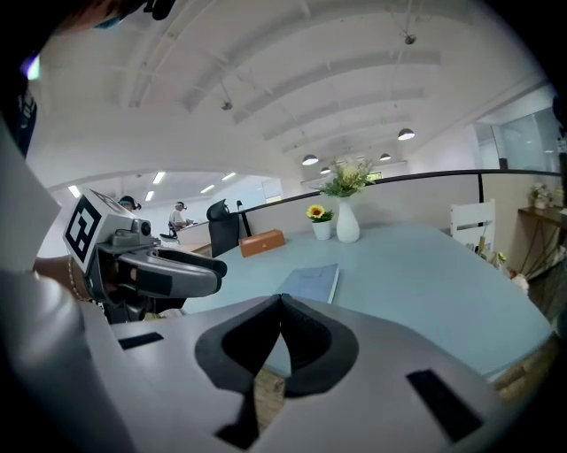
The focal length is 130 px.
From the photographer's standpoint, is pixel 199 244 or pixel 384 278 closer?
pixel 384 278

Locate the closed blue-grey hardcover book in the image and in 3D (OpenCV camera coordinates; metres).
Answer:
(311, 283), at (0.073, 0.140, 0.324)

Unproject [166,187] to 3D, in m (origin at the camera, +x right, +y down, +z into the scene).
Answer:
(-3.936, -1.418, 3.572)

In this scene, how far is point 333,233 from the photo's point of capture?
0.74m

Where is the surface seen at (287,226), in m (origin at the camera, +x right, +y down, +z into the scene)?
(0.035, -0.015, 1.001)

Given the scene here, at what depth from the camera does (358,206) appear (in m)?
0.74

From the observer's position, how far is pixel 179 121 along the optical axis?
1.89 meters

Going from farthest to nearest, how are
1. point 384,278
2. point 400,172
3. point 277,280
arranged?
point 400,172, point 277,280, point 384,278

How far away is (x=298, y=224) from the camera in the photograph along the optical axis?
95.4 cm

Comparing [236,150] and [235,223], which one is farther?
[236,150]

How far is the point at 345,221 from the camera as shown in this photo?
0.54m

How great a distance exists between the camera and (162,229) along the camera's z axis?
3616 mm

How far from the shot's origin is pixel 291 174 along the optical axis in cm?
560.5

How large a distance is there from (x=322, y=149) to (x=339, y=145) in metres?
0.78

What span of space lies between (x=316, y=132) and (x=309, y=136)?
299 millimetres

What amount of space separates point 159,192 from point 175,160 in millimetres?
2504

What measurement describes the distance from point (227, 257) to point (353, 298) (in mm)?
681

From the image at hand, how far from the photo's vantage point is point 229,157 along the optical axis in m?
3.14
